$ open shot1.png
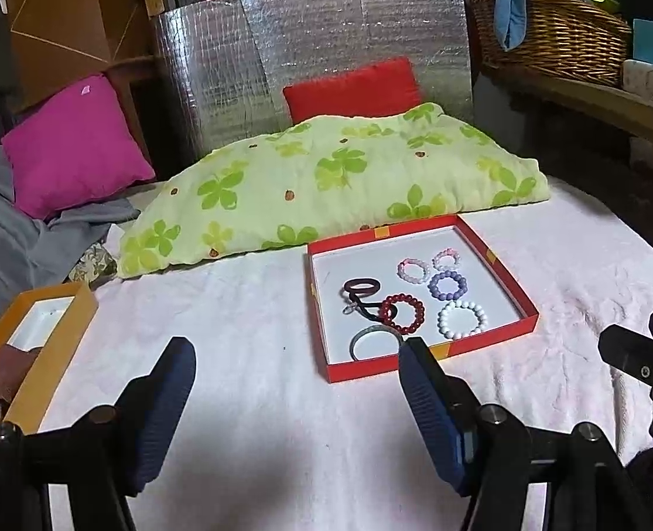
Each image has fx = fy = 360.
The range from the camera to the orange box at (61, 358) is 0.442 meters.
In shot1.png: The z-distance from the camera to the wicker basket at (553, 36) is 0.590 meters.
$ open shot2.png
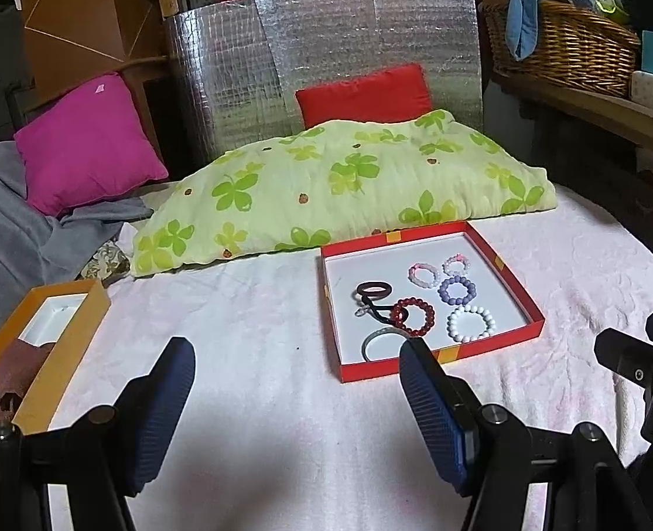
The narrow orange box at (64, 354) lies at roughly 0.435 meters from the camera.
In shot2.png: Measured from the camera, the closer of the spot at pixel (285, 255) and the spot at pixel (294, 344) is the spot at pixel (294, 344).
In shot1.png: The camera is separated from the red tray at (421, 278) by 0.504 meters.
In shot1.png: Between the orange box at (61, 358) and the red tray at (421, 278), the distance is 0.572 meters.
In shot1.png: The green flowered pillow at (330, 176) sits 0.638 meters from the camera.
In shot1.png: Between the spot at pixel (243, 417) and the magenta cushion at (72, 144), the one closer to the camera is the spot at pixel (243, 417).
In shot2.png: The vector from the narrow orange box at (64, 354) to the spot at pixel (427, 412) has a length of 0.557 meters.
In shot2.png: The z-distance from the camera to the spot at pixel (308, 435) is 0.351 meters.
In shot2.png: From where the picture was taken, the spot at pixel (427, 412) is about 0.095 meters away.
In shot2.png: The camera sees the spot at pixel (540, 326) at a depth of 0.391 meters.
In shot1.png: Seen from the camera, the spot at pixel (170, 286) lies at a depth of 0.599 meters.
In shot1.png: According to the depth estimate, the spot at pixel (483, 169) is 0.634 meters from the camera.
